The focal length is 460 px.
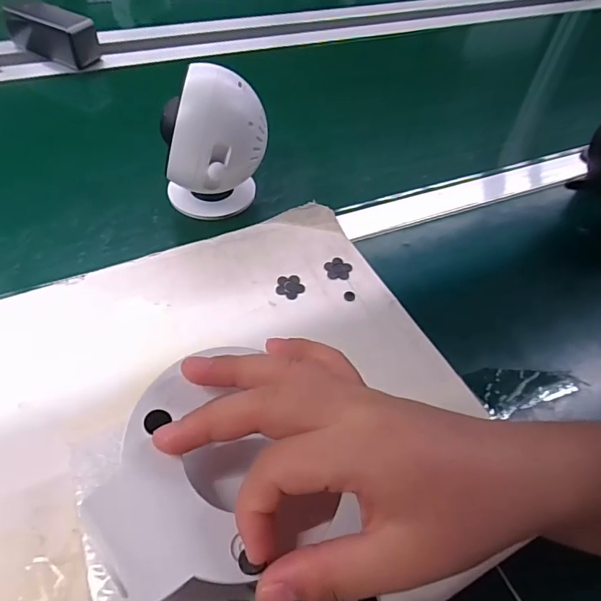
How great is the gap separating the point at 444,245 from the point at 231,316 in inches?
9.64

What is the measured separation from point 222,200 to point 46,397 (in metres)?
0.262

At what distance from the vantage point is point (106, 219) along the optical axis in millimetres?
471

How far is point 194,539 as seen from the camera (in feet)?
0.565

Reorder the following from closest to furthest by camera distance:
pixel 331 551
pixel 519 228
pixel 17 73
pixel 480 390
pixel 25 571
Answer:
pixel 331 551 < pixel 25 571 < pixel 480 390 < pixel 519 228 < pixel 17 73

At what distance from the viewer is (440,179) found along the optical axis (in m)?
0.562

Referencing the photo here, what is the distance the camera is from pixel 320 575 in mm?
158

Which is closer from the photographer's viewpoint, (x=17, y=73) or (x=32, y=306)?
(x=32, y=306)

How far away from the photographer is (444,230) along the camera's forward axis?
507 mm

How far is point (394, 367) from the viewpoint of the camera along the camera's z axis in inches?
14.69

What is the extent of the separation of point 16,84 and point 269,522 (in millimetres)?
741

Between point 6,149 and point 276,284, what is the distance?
53.4 centimetres

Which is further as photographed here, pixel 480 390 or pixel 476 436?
pixel 480 390

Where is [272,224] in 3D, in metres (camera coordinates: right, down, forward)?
(-0.029, -0.078, 0.477)

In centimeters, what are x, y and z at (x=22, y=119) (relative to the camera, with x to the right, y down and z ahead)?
(-41.1, -26.7, 68.1)

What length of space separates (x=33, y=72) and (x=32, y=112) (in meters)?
0.055

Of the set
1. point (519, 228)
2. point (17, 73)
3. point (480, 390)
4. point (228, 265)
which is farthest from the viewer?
point (17, 73)

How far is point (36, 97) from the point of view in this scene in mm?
675

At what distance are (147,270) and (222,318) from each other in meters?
0.091

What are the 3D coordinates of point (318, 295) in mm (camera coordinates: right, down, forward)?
(17, -5, 424)

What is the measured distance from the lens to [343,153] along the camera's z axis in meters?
0.591

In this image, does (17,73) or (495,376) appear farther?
(17,73)

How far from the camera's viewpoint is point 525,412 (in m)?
0.367
